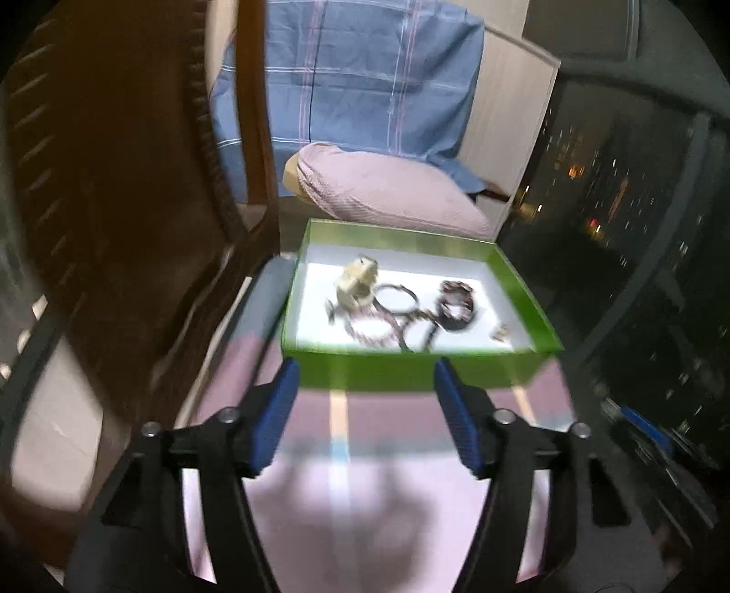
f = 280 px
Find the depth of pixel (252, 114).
233 millimetres
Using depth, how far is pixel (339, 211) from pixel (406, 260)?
136 millimetres
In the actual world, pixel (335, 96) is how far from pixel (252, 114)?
745 millimetres
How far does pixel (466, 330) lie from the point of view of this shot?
341 millimetres
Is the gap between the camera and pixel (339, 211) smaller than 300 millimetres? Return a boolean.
false
